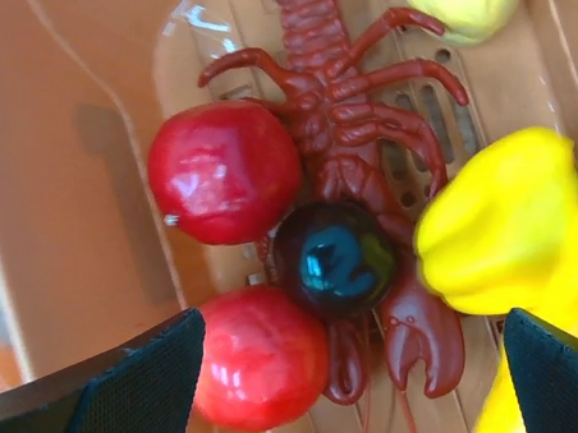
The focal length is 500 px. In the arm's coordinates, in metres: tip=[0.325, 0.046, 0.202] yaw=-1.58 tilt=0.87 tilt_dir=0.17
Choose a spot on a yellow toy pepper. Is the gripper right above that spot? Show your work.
Yellow toy pepper: at (513, 234)
Going straight down, the gripper lands at: (404, 285)
Offset right in the picture ≈ 0.055 m
Offset up in the picture ≈ 0.027 m
Picture right, in the arm's axes = (cos(yaw), sin(yaw)) = (cos(-1.58), sin(-1.58)) = (-0.009, -1.000)
Picture up, in the arm's axes = (-sin(yaw), cos(yaw)) = (1.000, -0.009)
Move = offset right × picture right + offset up × picture up = 0.055 × (-0.009, -1.000) + 0.027 × (1.000, -0.009) = (0.027, -0.055) m
Goal = tip + move = (0.325, 0.046) + (0.027, -0.055) = (0.352, -0.009) m
Distance to move = √(0.027² + (-0.055)²) = 0.061 m
Lined up (within 0.02 m)? 0.061 ≥ 0.02, so no
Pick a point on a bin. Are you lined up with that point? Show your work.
Bin: at (87, 42)
Going straight down, the gripper lands at: (404, 285)
Offset right in the picture ≈ -0.173 m
Offset up in the picture ≈ 0.136 m
Picture right, in the arm's axes = (cos(yaw), sin(yaw)) = (cos(-1.58), sin(-1.58)) = (-0.009, -1.000)
Picture up, in the arm's axes = (-sin(yaw), cos(yaw)) = (1.000, -0.009)
Move = offset right × picture right + offset up × picture up = -0.173 × (-0.009, -1.000) + 0.136 × (1.000, -0.009) = (0.138, 0.172) m
Goal = tip + move = (0.325, 0.046) + (0.138, 0.172) = (0.463, 0.218) m
Distance to move = √(0.138² + 0.172²) = 0.221 m
Lined up (within 0.02 m)? 0.221 ≥ 0.02, so no
